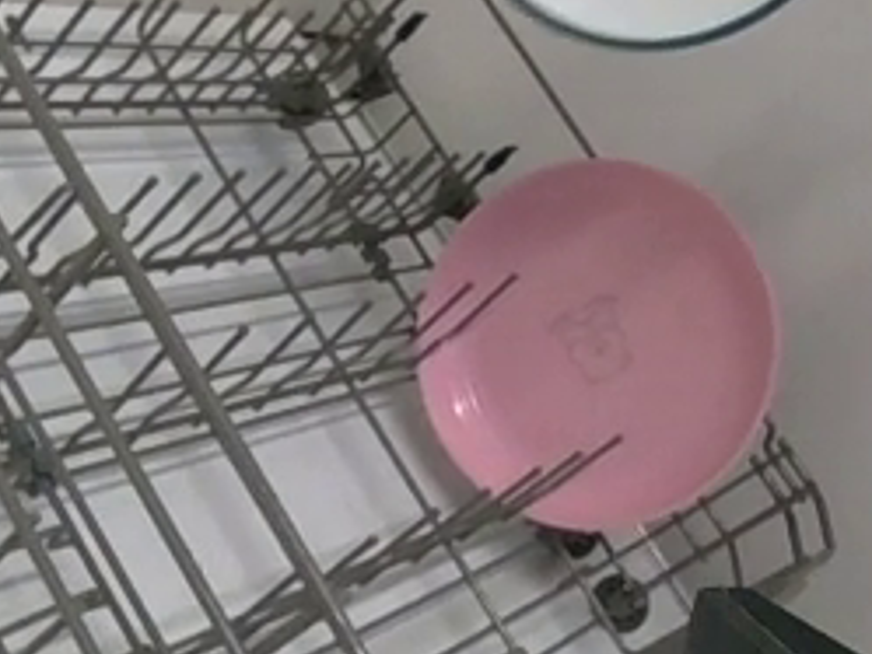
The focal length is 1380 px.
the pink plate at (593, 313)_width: 191 mm.
